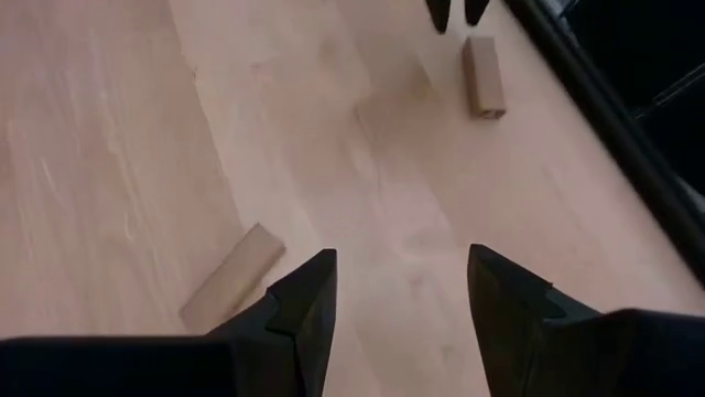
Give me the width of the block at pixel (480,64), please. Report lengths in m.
0.027 metres, roughly.
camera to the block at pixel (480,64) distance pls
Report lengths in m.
0.303 metres.
